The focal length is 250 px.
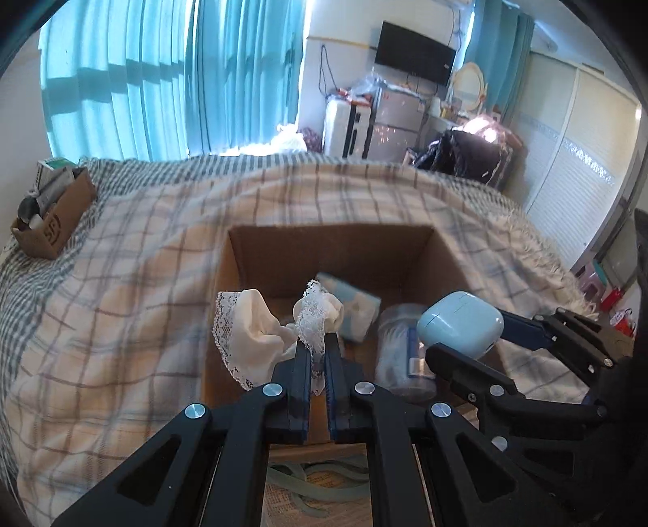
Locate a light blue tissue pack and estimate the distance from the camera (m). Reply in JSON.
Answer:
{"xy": [356, 308], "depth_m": 0.251}

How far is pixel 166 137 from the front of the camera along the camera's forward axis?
1.283 metres

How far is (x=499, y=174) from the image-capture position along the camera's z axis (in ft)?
6.060

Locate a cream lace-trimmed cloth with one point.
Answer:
(259, 328)

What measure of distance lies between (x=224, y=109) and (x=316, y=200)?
2011 mm

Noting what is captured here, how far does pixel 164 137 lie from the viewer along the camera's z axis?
4.067 ft

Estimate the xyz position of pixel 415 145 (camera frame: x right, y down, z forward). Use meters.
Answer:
(0.836, -1.091, 1.732)

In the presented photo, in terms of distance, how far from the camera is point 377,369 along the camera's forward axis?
221 millimetres

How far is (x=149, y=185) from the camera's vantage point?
0.408 metres

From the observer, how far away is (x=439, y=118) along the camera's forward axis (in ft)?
5.266

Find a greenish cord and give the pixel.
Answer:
[316,483]

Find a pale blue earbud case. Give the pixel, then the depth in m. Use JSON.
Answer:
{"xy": [461, 324], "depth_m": 0.120}

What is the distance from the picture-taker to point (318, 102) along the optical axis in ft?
5.672

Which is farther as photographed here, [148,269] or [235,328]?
[148,269]

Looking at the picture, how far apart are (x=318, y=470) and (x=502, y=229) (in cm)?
51.2

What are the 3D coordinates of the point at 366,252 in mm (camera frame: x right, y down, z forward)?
(56, -27, 263)

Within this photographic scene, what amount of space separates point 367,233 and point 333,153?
173.9 centimetres

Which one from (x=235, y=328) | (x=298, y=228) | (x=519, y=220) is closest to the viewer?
(x=235, y=328)

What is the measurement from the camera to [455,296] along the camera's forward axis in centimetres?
13.9

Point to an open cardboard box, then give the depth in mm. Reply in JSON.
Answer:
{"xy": [331, 243], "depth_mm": 248}

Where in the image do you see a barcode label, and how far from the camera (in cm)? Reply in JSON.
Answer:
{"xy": [414, 350], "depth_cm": 20.4}

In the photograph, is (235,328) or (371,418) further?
(235,328)

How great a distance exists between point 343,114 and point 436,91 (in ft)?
3.539
